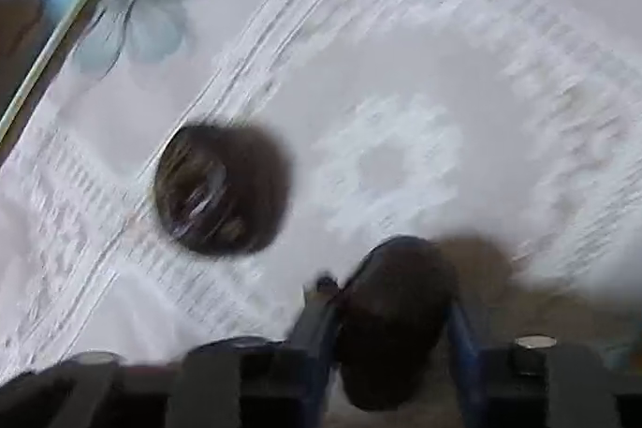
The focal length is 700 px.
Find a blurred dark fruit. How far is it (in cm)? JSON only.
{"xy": [398, 311], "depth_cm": 12.9}
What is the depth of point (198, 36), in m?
0.239
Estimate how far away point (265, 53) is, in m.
0.229
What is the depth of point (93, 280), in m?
0.220
